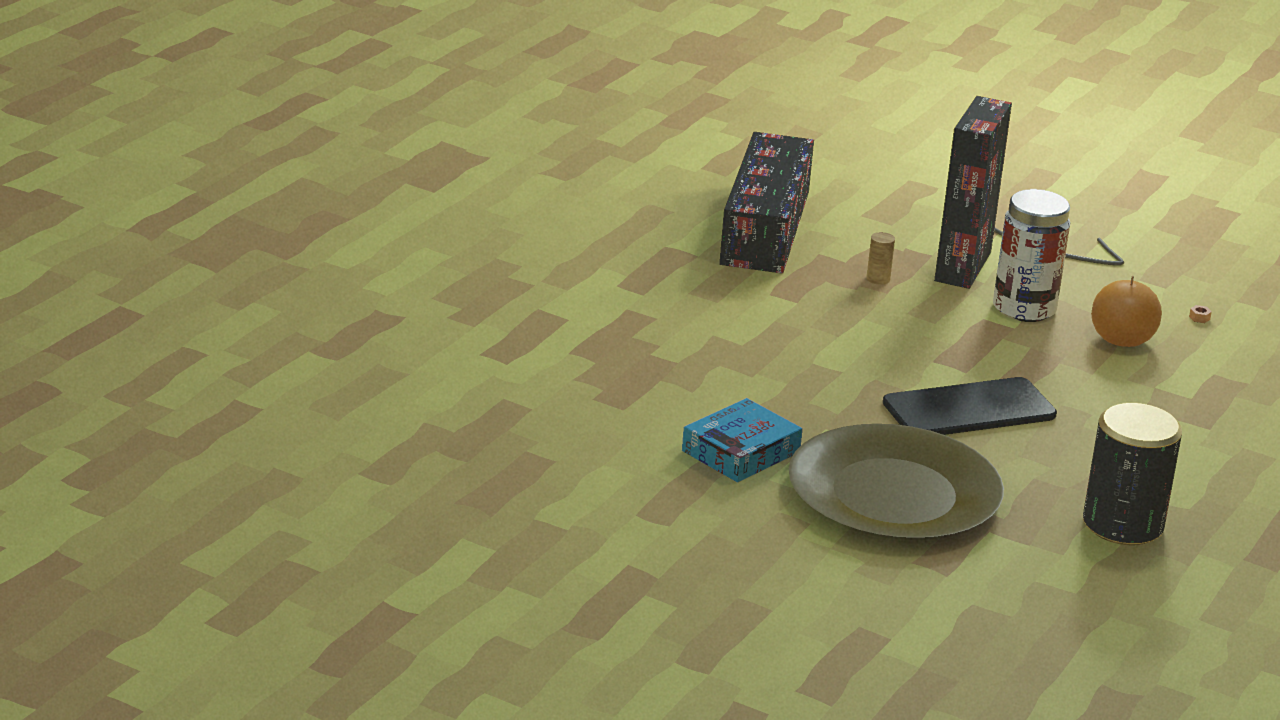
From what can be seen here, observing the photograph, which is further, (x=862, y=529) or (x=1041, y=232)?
(x=1041, y=232)

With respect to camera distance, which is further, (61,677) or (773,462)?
(773,462)

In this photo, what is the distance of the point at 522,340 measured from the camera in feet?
8.738

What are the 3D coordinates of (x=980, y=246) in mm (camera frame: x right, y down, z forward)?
(361, -120, 2824)

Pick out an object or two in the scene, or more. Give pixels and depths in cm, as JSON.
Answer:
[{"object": "cylinder", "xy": [880, 258], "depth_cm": 280.2}, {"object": "plate", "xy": [896, 480], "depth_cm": 246.5}]

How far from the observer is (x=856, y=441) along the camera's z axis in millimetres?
2507

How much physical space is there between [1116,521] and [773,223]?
58.0cm

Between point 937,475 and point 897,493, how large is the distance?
54 mm

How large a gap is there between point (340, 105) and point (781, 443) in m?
0.900

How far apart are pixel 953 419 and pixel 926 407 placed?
3.2 centimetres

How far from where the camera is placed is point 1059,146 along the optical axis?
3.159m

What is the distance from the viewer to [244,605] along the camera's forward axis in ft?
7.327

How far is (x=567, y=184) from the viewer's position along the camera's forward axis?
298.5 cm

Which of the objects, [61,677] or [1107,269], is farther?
[1107,269]

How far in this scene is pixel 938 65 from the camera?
3.354 metres

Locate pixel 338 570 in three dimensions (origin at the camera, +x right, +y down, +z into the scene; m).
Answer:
(-0.259, 0.181, 2.287)

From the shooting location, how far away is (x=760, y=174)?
9.458ft

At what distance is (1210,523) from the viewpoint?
2.440 meters
